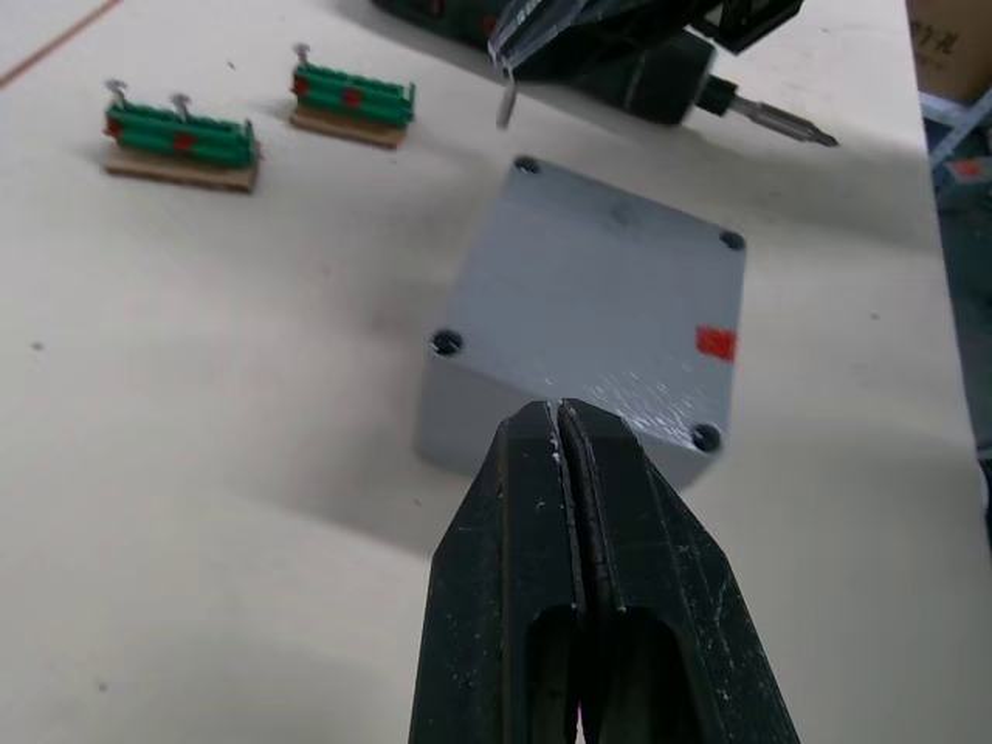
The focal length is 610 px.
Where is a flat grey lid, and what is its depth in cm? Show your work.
Position in the image: (597, 310)
Opposite edges: (472, 253), (732, 352)
Size in the image = √((732 - 472)² + (352 - 253)²) = 278 px
True size ≈ 6.8 cm
Distance = focal length × true size / size in the image = 610 × 6.8 / 278 = 14.9 cm
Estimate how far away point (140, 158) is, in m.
0.21
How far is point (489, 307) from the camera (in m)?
0.14
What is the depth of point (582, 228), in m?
0.16
